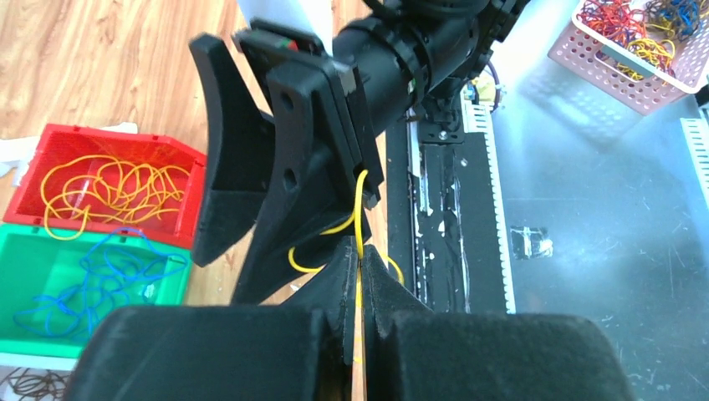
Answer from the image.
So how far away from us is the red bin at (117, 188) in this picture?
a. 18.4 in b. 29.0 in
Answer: a.
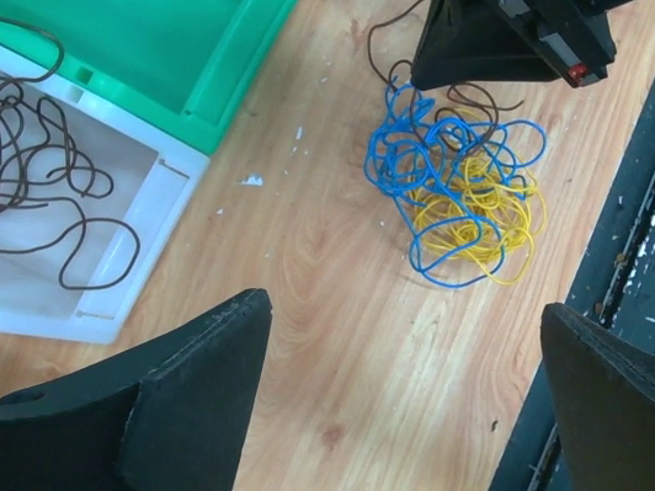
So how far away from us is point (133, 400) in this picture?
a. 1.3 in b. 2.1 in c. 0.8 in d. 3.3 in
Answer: d.
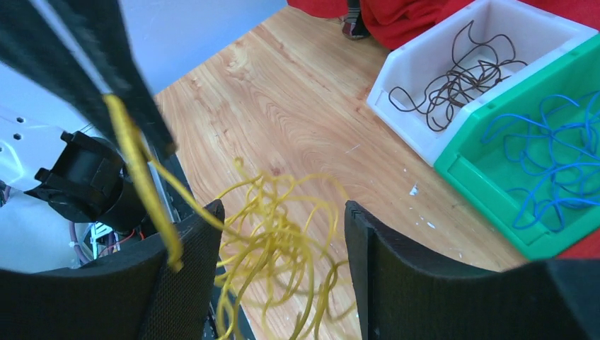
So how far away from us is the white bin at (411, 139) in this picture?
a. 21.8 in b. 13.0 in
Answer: b.
